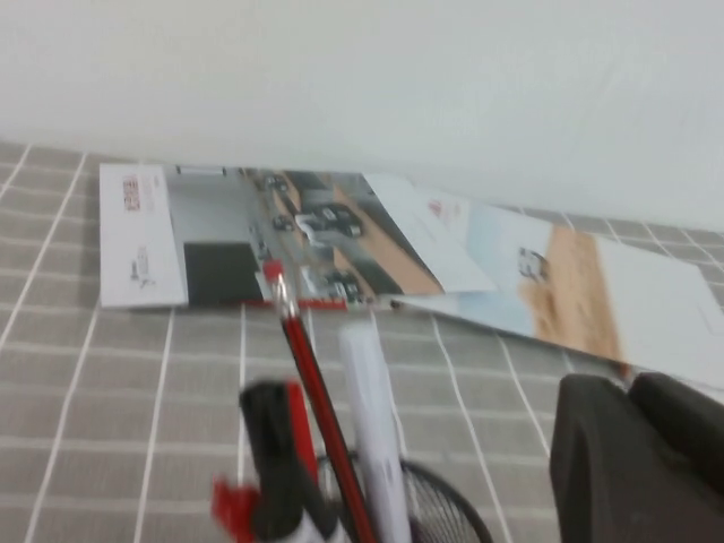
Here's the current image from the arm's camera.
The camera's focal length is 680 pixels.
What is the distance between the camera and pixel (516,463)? 41.8 centimetres
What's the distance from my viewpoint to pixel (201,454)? 38.0 centimetres
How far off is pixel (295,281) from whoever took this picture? 49.6 centimetres
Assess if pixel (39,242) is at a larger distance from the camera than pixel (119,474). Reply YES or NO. YES
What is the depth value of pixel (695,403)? 9.9 centimetres
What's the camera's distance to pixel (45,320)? 44.5 centimetres
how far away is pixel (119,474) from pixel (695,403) 32.3 centimetres
